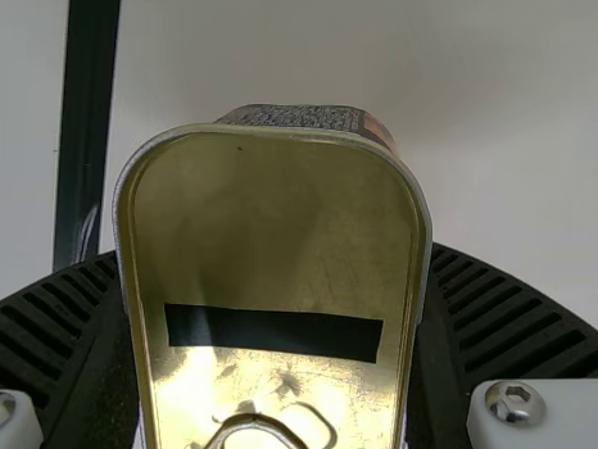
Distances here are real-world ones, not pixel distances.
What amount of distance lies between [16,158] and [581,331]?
7.65 inches

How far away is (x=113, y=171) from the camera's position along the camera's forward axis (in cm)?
19.0

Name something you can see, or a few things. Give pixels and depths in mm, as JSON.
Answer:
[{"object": "black strip", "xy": [273, 332], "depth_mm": 95}]

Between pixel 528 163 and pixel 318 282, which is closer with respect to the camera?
pixel 318 282

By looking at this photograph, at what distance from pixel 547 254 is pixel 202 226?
14.2 centimetres

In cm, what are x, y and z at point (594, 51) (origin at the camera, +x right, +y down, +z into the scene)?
(9.8, -5.7, 16.2)

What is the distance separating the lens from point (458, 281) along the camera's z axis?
0.327ft

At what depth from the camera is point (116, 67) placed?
180 millimetres

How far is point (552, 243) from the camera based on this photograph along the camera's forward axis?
180 millimetres

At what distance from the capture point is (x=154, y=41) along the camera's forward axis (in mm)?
176

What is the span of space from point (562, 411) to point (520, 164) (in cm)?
12.9

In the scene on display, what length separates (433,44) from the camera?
16.7cm

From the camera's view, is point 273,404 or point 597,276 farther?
point 597,276

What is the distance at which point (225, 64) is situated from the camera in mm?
176

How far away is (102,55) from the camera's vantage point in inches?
7.05

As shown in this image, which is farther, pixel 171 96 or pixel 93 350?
pixel 171 96

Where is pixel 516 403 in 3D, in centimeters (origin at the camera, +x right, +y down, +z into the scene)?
(2.8, 2.3, 6.3)

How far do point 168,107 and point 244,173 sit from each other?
106 mm
